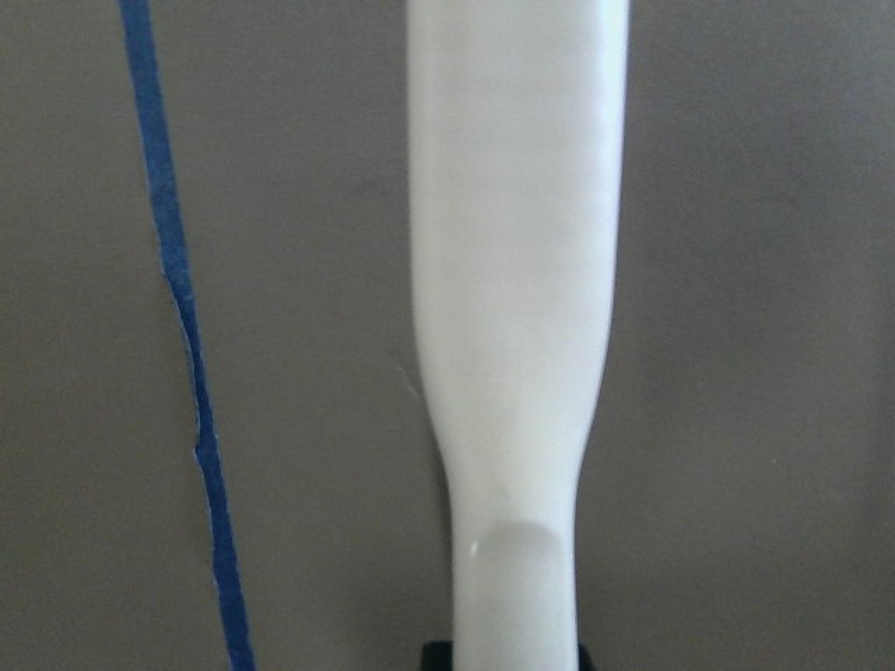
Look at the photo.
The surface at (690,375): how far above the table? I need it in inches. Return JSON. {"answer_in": 0.0}
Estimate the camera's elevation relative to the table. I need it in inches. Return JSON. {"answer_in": 8.8}
